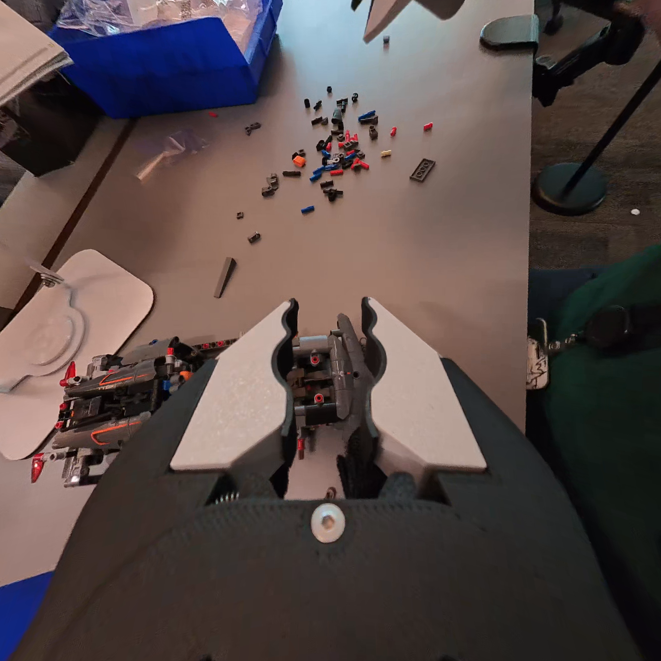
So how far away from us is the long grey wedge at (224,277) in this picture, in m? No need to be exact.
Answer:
0.32
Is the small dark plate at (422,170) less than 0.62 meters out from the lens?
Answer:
Yes.
